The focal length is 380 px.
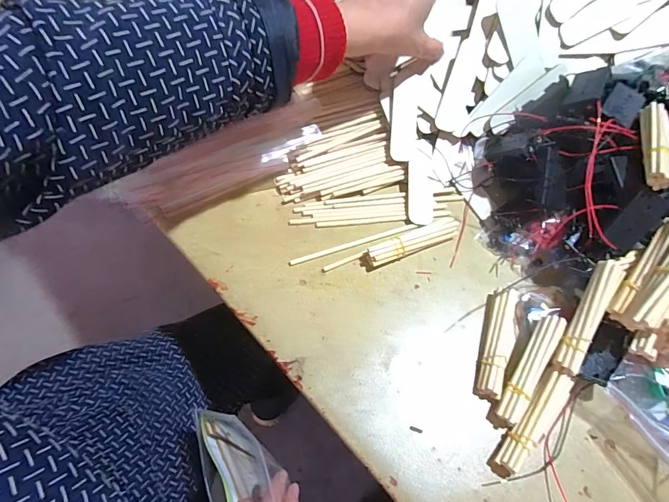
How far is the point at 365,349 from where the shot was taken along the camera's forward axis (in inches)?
13.94

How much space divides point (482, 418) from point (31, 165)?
0.376 meters

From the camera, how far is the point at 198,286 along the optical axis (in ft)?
3.949

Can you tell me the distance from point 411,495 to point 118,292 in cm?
111.2

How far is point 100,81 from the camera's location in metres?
0.229

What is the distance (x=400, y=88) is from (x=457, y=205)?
15.1 centimetres

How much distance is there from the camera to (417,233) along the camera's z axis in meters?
0.396

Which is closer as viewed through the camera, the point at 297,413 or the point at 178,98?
the point at 178,98

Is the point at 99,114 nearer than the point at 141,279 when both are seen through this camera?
Yes

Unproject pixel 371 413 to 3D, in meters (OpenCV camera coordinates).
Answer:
(0.032, 0.140, 0.329)

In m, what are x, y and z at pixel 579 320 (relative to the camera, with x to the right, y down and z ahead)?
(0.215, 0.061, 0.332)

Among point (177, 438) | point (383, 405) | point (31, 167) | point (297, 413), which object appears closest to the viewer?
point (31, 167)

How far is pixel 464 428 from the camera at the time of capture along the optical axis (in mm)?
325

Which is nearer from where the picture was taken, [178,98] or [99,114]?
[99,114]

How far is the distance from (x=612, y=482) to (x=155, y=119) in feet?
1.470

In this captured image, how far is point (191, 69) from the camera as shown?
10.42 inches

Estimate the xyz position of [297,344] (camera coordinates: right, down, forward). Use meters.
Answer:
(-0.034, 0.086, 0.353)

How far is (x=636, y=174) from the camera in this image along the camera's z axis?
0.336m

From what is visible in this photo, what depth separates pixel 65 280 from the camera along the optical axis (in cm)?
113.0

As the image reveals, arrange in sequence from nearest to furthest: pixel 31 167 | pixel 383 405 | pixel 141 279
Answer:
1. pixel 31 167
2. pixel 383 405
3. pixel 141 279

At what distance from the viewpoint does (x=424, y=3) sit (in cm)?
37.9

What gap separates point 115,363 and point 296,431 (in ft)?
2.192

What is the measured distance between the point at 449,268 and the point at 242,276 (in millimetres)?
211
